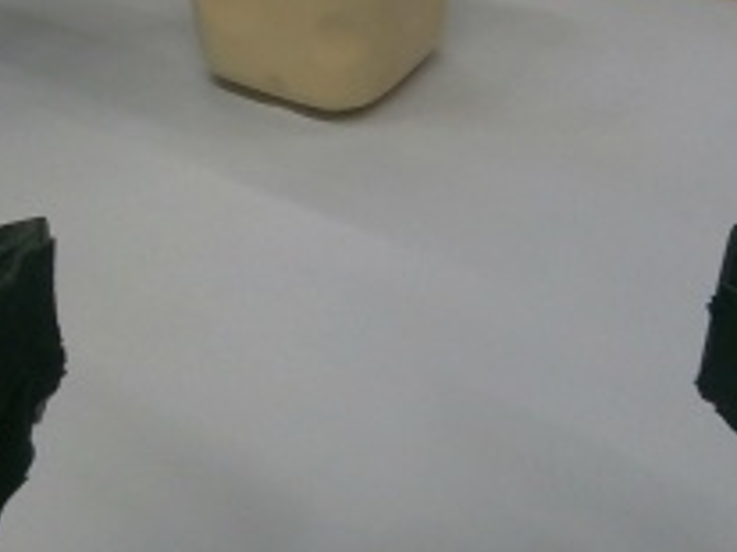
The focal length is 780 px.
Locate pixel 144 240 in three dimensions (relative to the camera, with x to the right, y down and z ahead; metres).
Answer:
(-0.071, -0.011, 0.239)

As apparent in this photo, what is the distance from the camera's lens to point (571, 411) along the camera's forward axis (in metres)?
0.20

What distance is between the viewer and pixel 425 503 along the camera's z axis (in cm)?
17.6

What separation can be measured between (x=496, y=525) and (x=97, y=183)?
0.17 metres

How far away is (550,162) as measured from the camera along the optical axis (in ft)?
0.89

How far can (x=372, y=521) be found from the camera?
0.17 meters

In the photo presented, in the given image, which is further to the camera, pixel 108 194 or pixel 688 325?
pixel 108 194

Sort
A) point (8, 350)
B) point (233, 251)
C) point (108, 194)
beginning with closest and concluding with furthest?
point (8, 350) < point (233, 251) < point (108, 194)

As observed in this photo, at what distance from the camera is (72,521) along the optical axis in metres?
0.17

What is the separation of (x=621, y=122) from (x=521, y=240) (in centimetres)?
8.0

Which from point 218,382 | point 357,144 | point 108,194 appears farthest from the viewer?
point 357,144

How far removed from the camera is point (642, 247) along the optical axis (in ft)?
0.78

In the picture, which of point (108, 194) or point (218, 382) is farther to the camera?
point (108, 194)

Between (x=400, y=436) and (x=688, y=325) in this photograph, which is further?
(x=688, y=325)

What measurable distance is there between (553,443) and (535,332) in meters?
0.03

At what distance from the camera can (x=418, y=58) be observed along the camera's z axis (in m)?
0.30

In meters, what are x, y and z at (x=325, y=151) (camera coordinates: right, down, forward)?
(-0.016, -0.045, 0.275)

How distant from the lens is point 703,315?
0.22 meters

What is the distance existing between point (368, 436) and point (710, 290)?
0.352 feet

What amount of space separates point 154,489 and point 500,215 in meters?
0.13

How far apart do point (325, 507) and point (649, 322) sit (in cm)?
10.2

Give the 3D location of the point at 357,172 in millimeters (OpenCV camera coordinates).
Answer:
(-4, -36, 265)

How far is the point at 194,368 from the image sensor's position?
203mm
